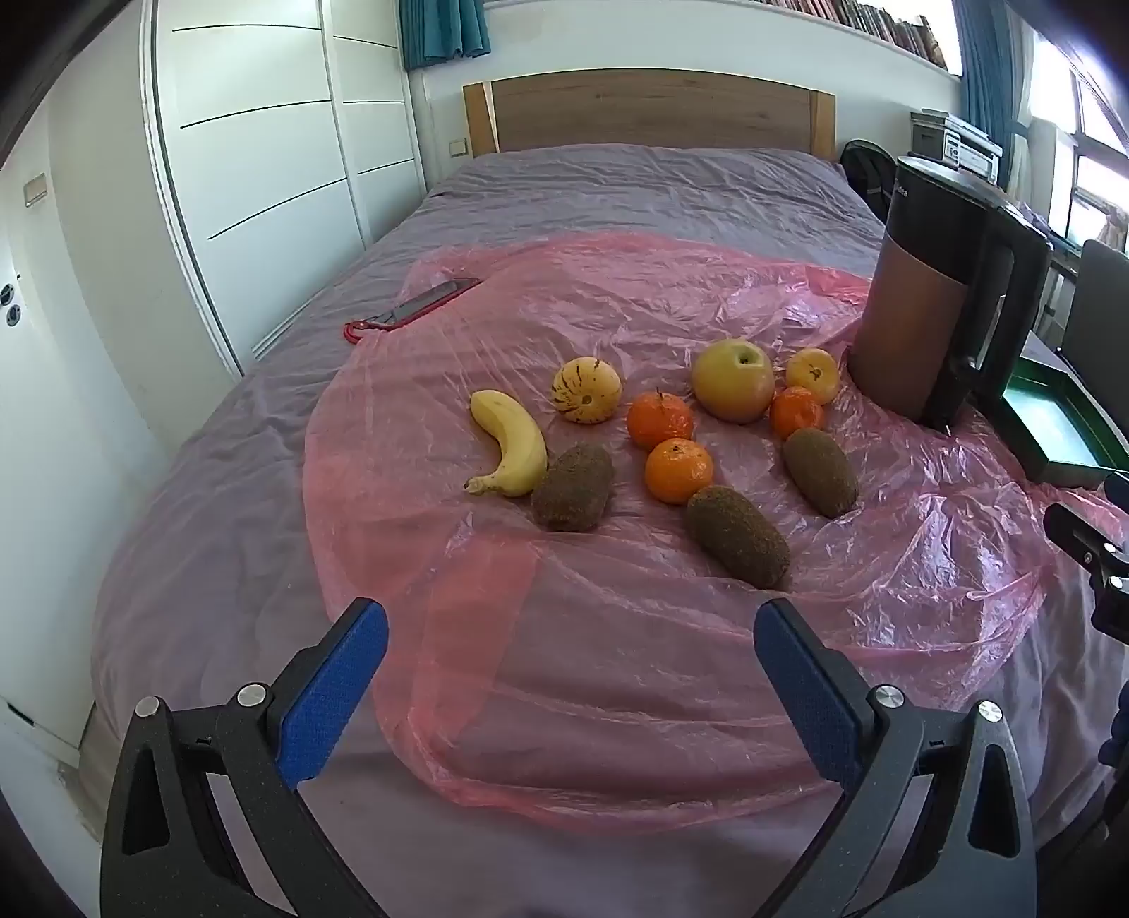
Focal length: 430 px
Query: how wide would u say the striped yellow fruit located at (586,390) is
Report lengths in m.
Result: Close to 0.053 m.
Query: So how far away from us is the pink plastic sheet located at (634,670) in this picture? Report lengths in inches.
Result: The pink plastic sheet located at (634,670) sits about 7.3 in away.
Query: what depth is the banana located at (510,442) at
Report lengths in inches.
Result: Approximately 11.8 in.
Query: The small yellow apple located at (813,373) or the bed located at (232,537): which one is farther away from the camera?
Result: The small yellow apple is deeper.
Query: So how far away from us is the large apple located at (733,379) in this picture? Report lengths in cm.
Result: Roughly 30.4 cm from the viewpoint.
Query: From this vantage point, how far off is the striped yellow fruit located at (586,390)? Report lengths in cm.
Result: Around 31.6 cm.
